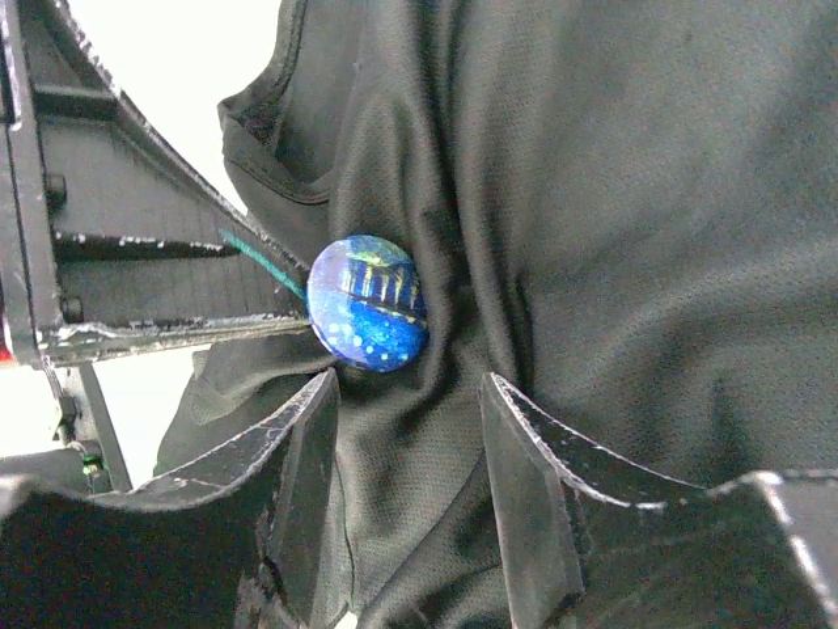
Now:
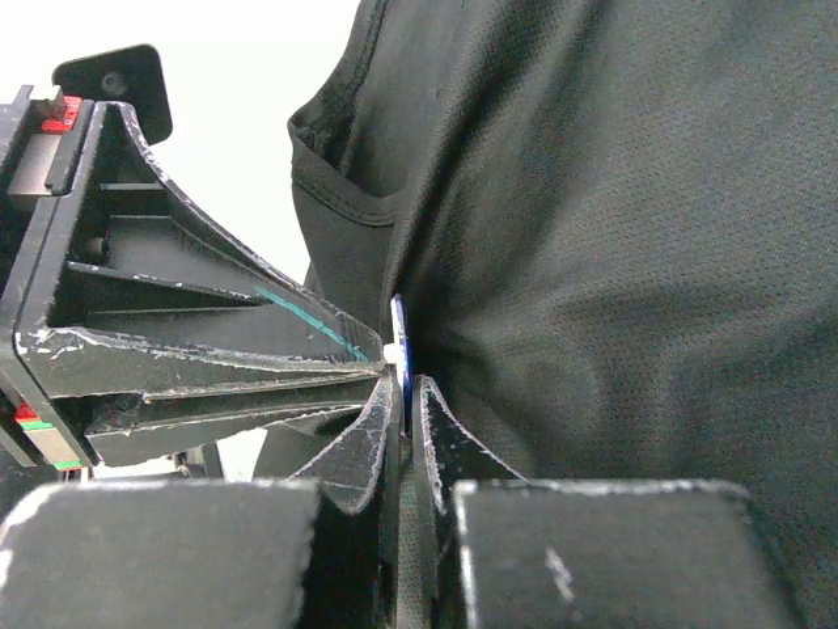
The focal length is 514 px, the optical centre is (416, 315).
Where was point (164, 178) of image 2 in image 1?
moved
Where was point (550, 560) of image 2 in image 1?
on the gripper
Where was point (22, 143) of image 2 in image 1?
out of view
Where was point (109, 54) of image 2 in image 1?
out of view
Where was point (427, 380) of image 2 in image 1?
on the gripper
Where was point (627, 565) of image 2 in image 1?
on the gripper
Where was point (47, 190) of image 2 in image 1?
out of view
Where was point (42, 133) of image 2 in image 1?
out of view
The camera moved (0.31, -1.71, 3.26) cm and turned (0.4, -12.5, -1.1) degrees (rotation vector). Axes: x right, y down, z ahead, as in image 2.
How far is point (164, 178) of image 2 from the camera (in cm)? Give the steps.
Match in image 1: it moved, so can't triangulate
Depth ≈ 15.2 cm
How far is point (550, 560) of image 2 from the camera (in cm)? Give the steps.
Match in image 1: it moves with the camera, so can't triangulate
Depth ≈ 3.1 cm
